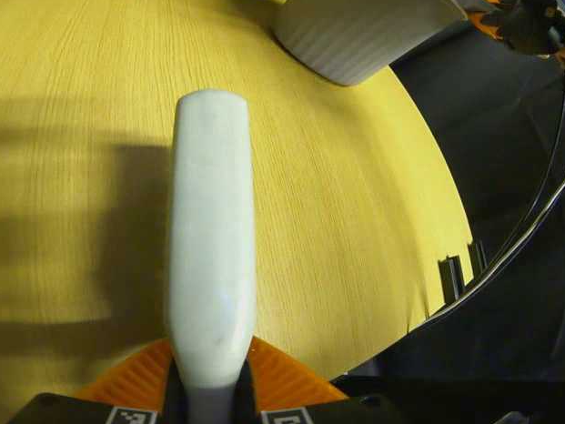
Input: Give me the range from the camera to point (228, 398). Tell me briefly.
Output: Its depth is about 88 millimetres.
Input: distance camera point (319, 88)
Tell me briefly.
Output: It's about 328 millimetres away.
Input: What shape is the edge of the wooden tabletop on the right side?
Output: Curved, like an arc
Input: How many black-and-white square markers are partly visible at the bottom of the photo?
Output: Two
Input: How far is point (285, 87) from where the picture was taken? Tell me briefly.
Output: It's about 290 millimetres away.
Input: camera to the spot @ (211, 227) distance pls
Tell me briefly.
Output: 99 millimetres.
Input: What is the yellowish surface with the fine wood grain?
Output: It is a wooden tabletop.
